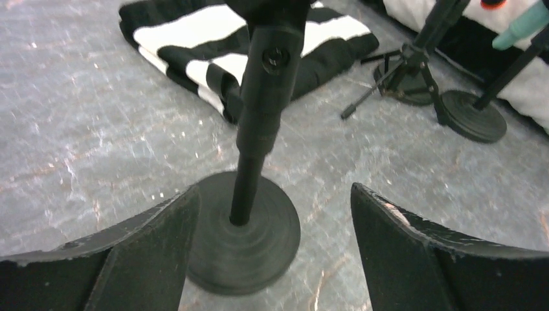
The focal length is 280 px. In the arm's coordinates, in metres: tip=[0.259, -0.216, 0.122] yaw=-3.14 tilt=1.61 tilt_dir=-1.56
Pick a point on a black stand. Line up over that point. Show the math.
Black stand: at (246, 236)
Spot straight below the gripper: (251, 261)
Gap right in the image ≈ -0.005 m
Gap up in the image ≈ 0.019 m
Image right, in the arm's axes = (cos(yaw), sin(yaw)) = (cos(-3.14), sin(-3.14)) = (-1.000, -0.002)
Image up, in the arm's axes = (-sin(yaw), cos(yaw)) = (0.002, -1.000)
Move = gap right · image right + gap up · image up = -0.005 · (-1.000, -0.002) + 0.019 · (0.002, -1.000) = (0.005, -0.019) m
Target = tip + move = (0.259, -0.216) + (0.005, -0.019) = (0.264, -0.235) m
Length of the move = √(0.005² + (-0.019)²) = 0.01965 m
Lined up to begin with (within 0.02 m)? 0.01965 < 0.02, so yes
